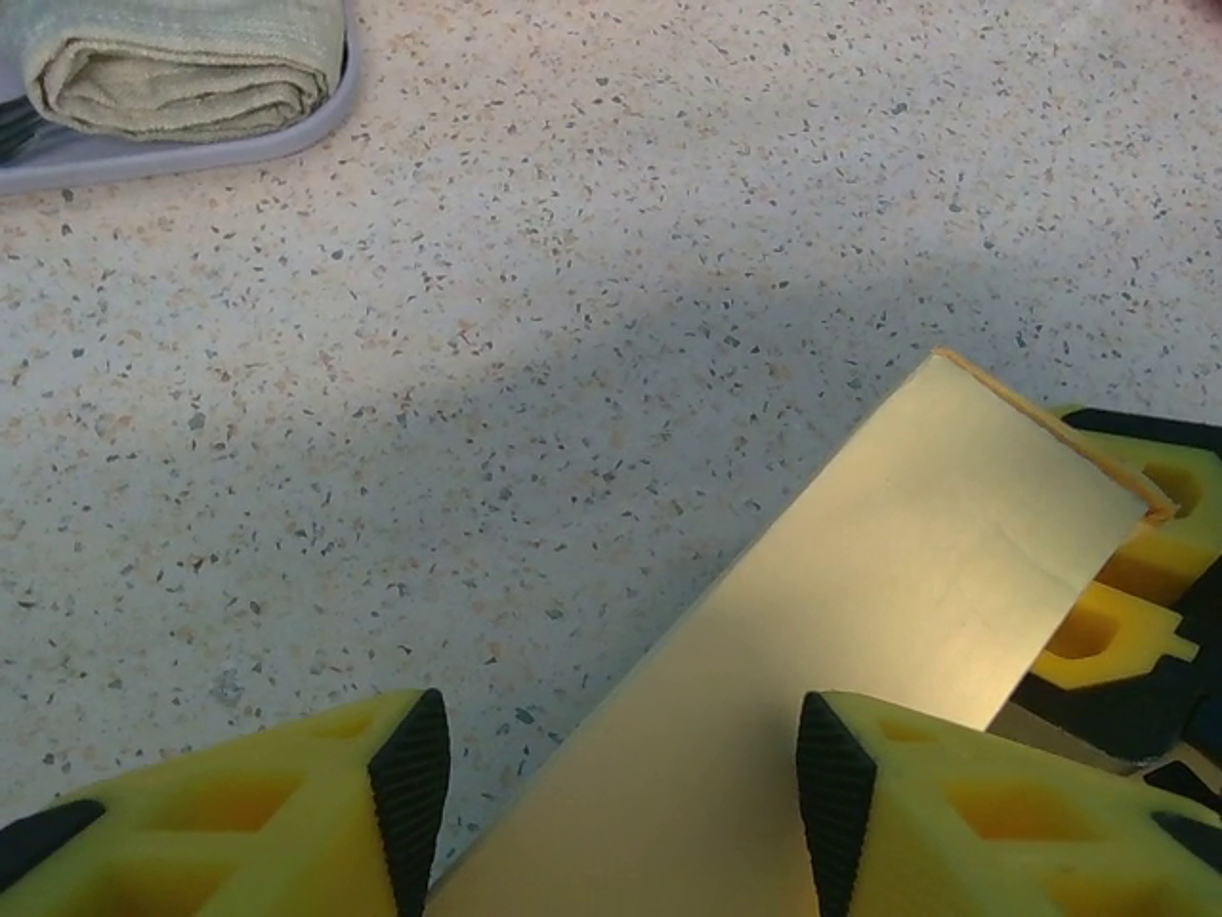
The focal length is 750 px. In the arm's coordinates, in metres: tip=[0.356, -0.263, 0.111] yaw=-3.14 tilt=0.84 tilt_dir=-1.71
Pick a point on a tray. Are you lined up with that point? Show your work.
Tray: pixel (65, 157)
Where the gripper would land if lowered vertically: (620, 730)
Offset right in the image ~ -0.145 m
Offset up in the image ~ 0.147 m
Image right, in the arm's axes = (cos(yaw), sin(yaw)) = (cos(-3.14), sin(-3.14)) = (-1.000, -0.002)
Image up, in the arm's axes = (-sin(yaw), cos(yaw)) = (0.002, -1.000)
Move = offset right * image right + offset up * image up = -0.145 * (-1.000, -0.002) + 0.147 * (0.002, -1.000) = (0.145, -0.147) m
Target = tip + move = (0.356, -0.263) + (0.145, -0.147) = (0.501, -0.410) m
Distance to move = sqrt(0.145**2 + (-0.147)**2) = 0.206 m
Lined up (within 0.02 m)? 0.206 >= 0.02, so no
